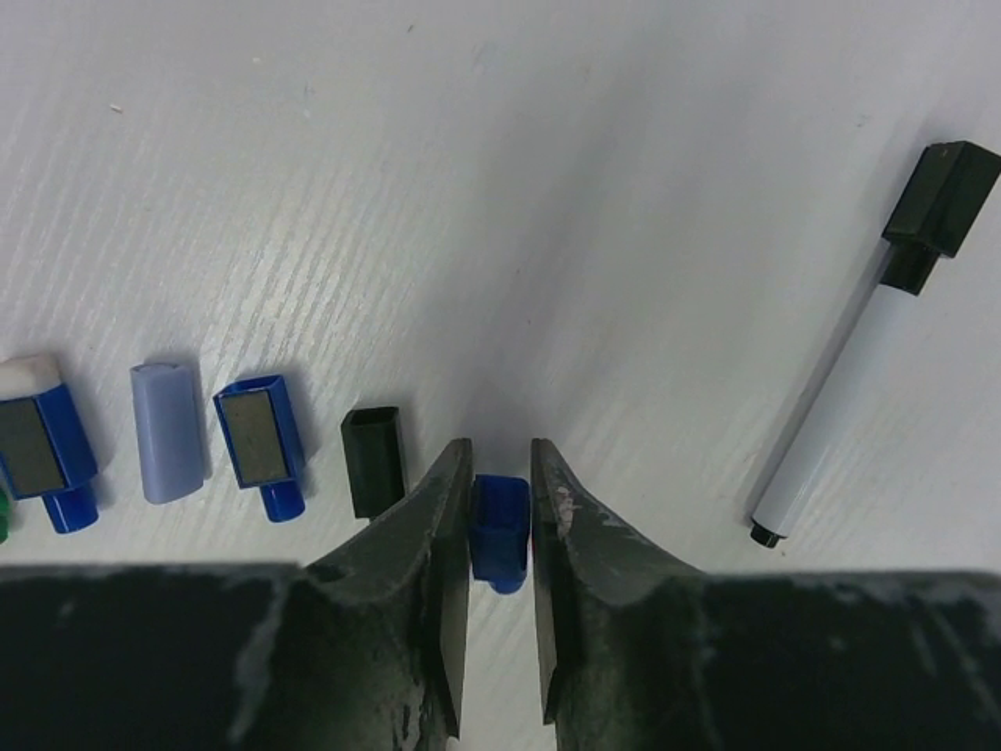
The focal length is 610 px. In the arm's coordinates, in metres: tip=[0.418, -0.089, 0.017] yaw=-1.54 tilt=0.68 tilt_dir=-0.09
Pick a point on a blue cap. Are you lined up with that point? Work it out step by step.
Blue cap: at (255, 406)
Where the gripper would land if lowered vertically: (500, 453)
Error right in the picture: about -0.053 m
Error up in the picture: about 0.017 m
Picture right, in the arm's axes = (cos(yaw), sin(yaw)) = (cos(-1.54), sin(-1.54)) = (0.031, -1.000)
Picture up, in the arm's axes = (-sin(yaw), cos(yaw)) = (1.000, 0.031)
Move = error right * picture right + error up * picture up = -0.053 * (0.031, -1.000) + 0.017 * (1.000, 0.031) = (0.015, 0.054) m
New position = tip + move = (0.418, -0.089) + (0.015, 0.054) = (0.433, -0.035) m
Length of the move = sqrt(0.015^2 + 0.054^2) = 0.056 m
Lined up (within 0.02 m)? 0.056 >= 0.02, so no
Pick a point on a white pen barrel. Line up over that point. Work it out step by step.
White pen barrel: at (861, 363)
Where the gripper would land if lowered vertically: (500, 453)
Error right in the picture: about 0.091 m
Error up in the picture: about 0.020 m
Picture right, in the arm's axes = (cos(yaw), sin(yaw)) = (cos(-1.54), sin(-1.54)) = (0.031, -1.000)
Picture up, in the arm's axes = (-sin(yaw), cos(yaw)) = (1.000, 0.031)
Move = error right * picture right + error up * picture up = 0.091 * (0.031, -1.000) + 0.020 * (1.000, 0.031) = (0.023, -0.090) m
New position = tip + move = (0.418, -0.089) + (0.023, -0.090) = (0.441, -0.179) m
Length of the move = sqrt(0.023^2 + (-0.090)^2) = 0.093 m
Lined up already (within 0.02 m)? 0.093 >= 0.02, so no
